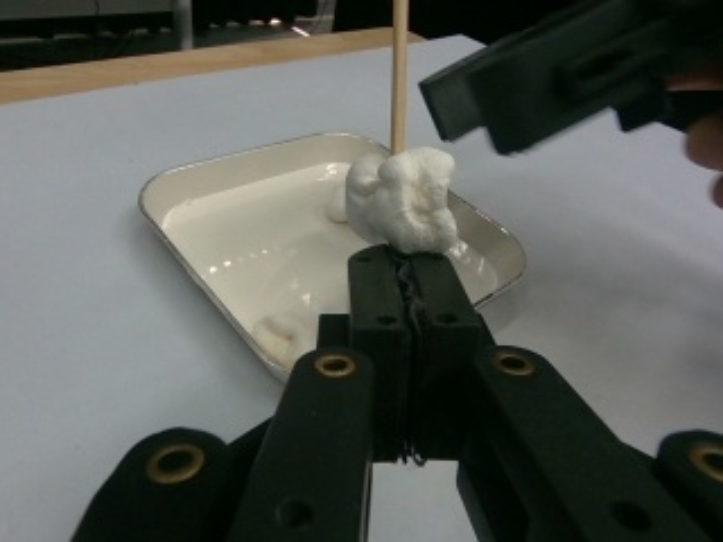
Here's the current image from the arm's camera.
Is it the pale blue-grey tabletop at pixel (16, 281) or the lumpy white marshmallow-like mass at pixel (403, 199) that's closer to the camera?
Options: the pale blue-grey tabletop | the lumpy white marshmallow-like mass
the lumpy white marshmallow-like mass
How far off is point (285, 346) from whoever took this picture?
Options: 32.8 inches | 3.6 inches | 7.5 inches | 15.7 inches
7.5 inches
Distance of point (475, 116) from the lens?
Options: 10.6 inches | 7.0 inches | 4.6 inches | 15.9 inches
7.0 inches
